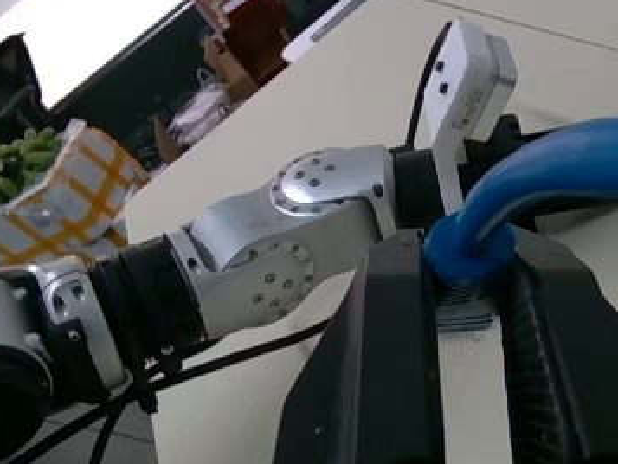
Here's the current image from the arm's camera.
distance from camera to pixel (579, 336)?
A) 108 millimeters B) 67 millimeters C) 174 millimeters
B

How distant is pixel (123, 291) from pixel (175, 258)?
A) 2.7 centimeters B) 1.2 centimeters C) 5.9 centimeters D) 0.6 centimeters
A

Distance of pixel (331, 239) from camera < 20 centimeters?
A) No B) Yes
A

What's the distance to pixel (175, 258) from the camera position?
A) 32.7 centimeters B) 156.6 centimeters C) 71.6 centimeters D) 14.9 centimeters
A

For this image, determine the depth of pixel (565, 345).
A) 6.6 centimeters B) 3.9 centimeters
A

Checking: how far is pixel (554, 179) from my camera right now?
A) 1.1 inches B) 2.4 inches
B

